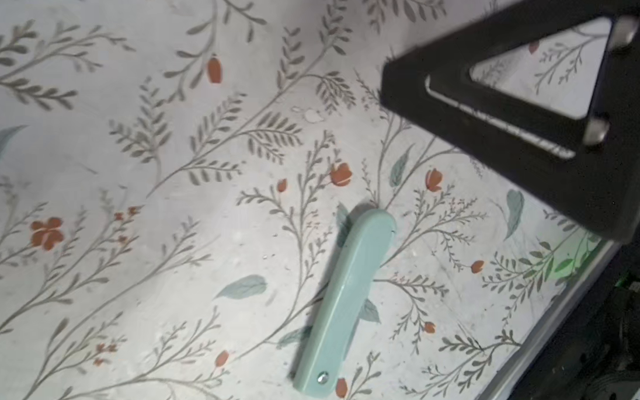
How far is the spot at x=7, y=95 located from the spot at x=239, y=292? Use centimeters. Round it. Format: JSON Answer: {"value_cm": 13}
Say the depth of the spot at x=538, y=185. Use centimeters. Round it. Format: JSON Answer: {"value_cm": 13}
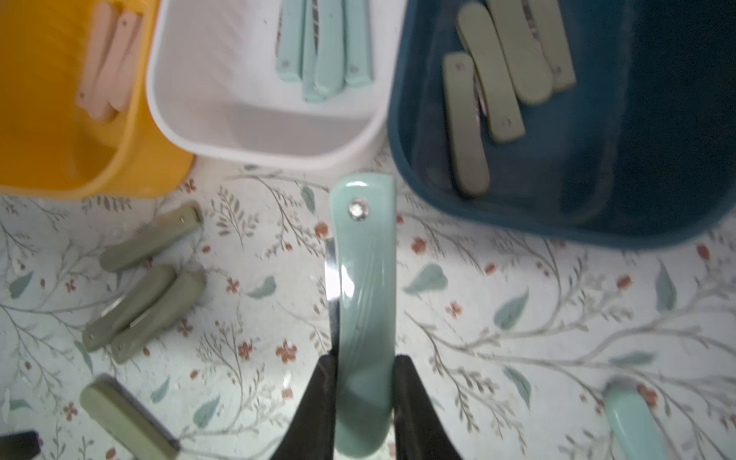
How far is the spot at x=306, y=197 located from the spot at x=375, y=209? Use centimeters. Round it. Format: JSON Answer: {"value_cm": 14}
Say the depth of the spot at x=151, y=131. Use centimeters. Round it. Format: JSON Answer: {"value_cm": 18}
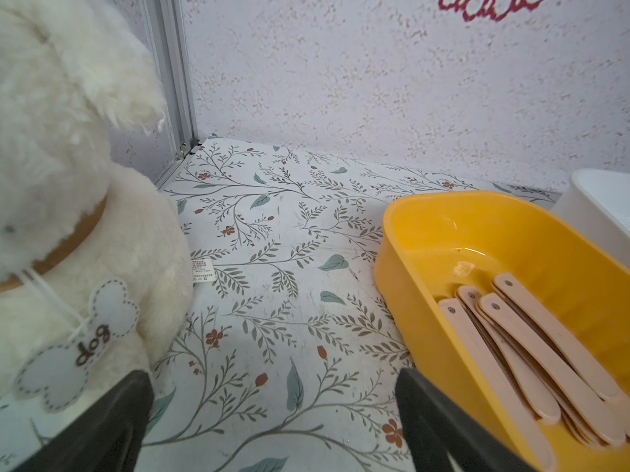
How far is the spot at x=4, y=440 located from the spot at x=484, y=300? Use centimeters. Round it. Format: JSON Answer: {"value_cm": 34}
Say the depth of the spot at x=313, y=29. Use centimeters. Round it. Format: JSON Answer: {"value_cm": 32}
